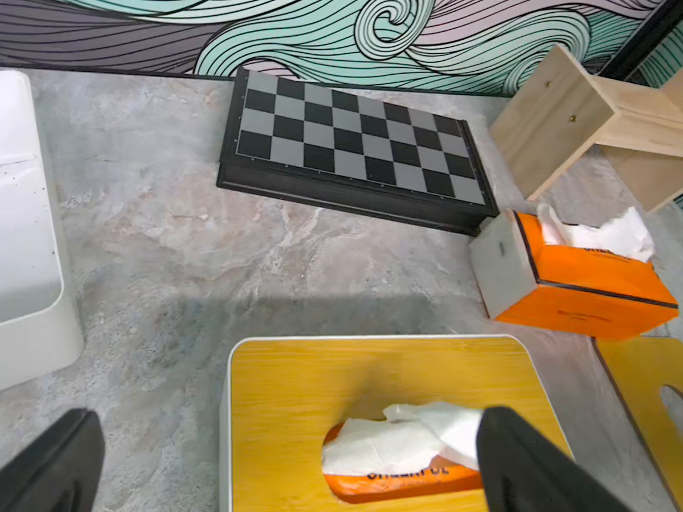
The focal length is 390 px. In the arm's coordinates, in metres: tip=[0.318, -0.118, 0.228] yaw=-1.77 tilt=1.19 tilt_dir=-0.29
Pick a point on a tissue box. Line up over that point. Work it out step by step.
Tissue box: at (566, 289)
Going straight down, the gripper lands at: (224, 504)
Gap right in the image ≈ 0.289 m
Gap up in the image ≈ 0.151 m
Image right, in the arm's axes = (cos(yaw), sin(yaw)) = (cos(-1.77), sin(-1.77)) = (-0.198, -0.980)
Image up, in the arm's axes = (-sin(yaw), cos(yaw)) = (0.980, -0.198)
Move = gap right · image right + gap up · image up = 0.289 · (-0.198, -0.980) + 0.151 · (0.980, -0.198) = (0.091, -0.313) m
Goal = tip + move = (0.318, -0.118) + (0.091, -0.313) = (0.409, -0.431) m
Distance to move = √(0.091² + (-0.313)²) = 0.326 m
Lined up to begin with (within 0.02 m)? 0.326 ≥ 0.02, so no
